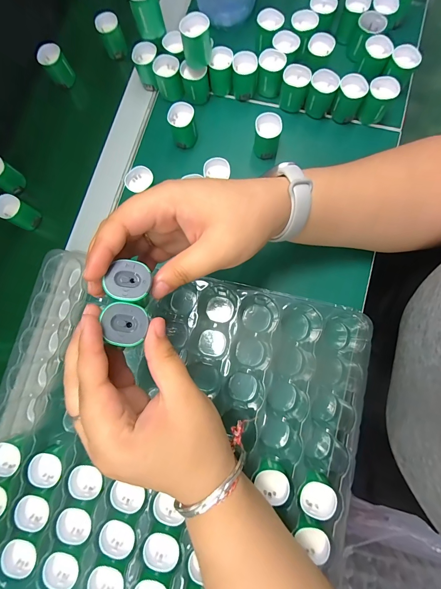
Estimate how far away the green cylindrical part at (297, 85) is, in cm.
32.8
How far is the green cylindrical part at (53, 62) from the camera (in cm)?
36.7
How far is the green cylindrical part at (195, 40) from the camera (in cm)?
30.6
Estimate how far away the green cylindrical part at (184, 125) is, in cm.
33.2
